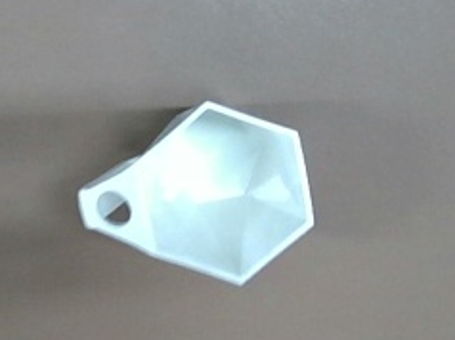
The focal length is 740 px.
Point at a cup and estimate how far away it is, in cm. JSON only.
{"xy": [216, 190], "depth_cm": 41.6}
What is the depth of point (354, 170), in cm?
43.4
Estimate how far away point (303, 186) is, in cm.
36.8
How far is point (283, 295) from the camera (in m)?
0.441
